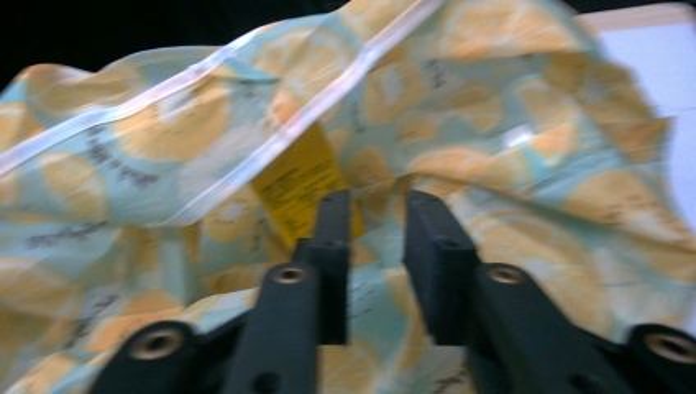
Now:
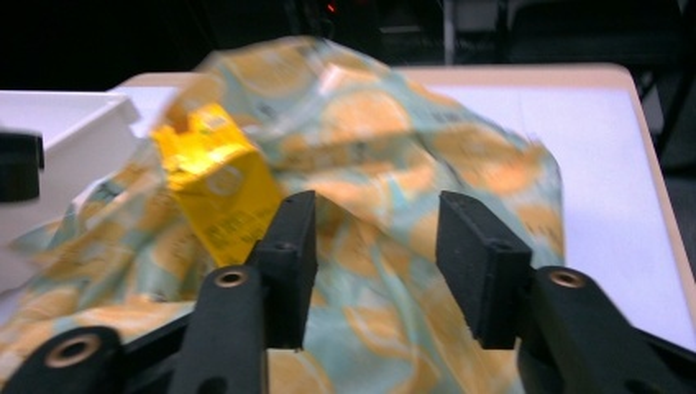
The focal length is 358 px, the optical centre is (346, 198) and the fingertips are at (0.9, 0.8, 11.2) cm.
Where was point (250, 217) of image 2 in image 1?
[307, 174]
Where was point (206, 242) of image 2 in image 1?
[260, 201]
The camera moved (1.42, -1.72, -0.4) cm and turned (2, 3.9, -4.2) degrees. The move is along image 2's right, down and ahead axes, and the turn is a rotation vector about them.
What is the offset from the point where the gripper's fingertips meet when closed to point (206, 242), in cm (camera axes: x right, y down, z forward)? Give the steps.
Match in image 1: (260, 201)
Lens distortion: small
With the camera's turn undone = (260, 201) rotated by (-2, -3.9, 4.2) degrees = (233, 206)
Parallax in y = 206 − 242 = -36 px
Pixels from centre = 206 − 198 = 8 px
Depth = (focal length × move down − pixels from centre × move ahead) ÷ parallax = (358 × (-1.72) − 8 × (-0.4)) ÷ (-36) = (-615.76 − (-3.2)) ÷ (-36) = -612.56 ÷ (-36) = 17.0 cm
Right of the camera = (x − centre x) × depth ÷ focal length = (206 − 346) × 17.0 ÷ 358 = -6.6 cm
Down from the camera = (y − centre y) × depth ÷ focal length = (242 − 198) × 17.0 ÷ 358 = 2.1 cm
From the fingertips = (right, down, depth) − fingertips = (-6.6, 2.1, 17.0) − (0.9, 0.8, 11.2) = (-7.5, 1.3, 5.8) cm
Between the fingers? no
